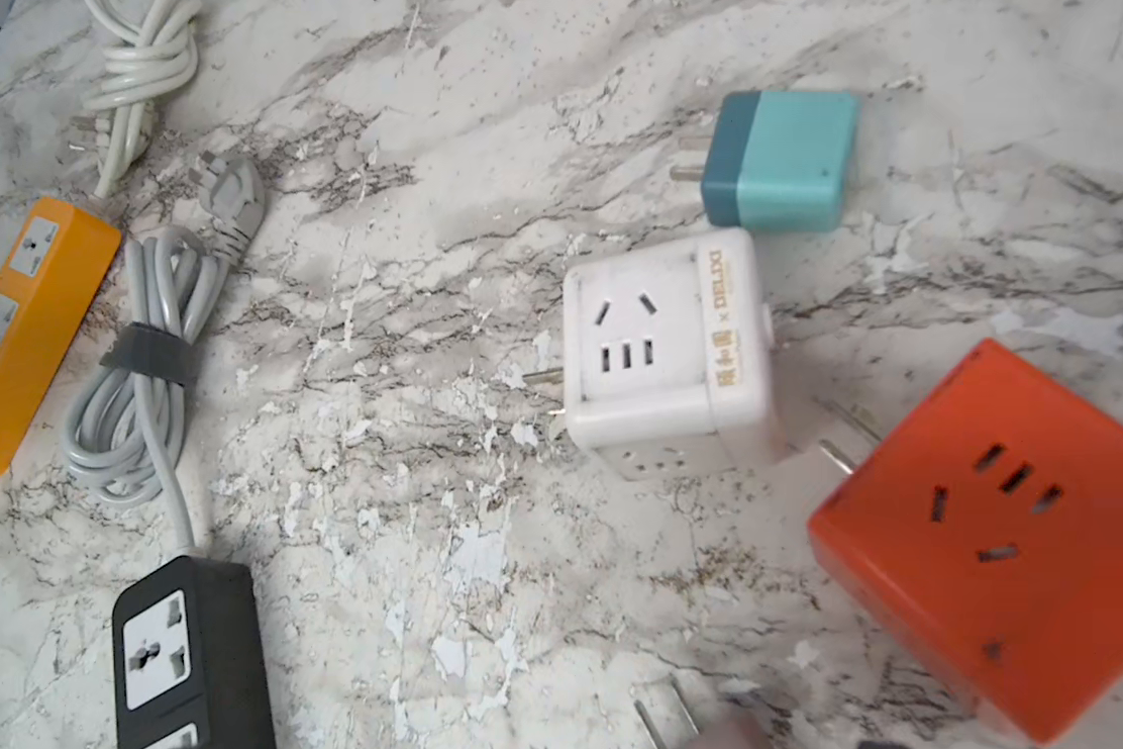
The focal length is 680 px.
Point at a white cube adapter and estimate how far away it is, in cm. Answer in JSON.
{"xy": [669, 322], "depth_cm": 19.4}
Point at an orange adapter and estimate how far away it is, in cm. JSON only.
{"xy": [1026, 542], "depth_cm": 14.0}
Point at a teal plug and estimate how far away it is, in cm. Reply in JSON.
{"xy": [770, 179], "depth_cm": 23.0}
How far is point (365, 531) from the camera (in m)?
0.286
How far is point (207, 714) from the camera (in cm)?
25.0
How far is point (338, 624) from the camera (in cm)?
27.7
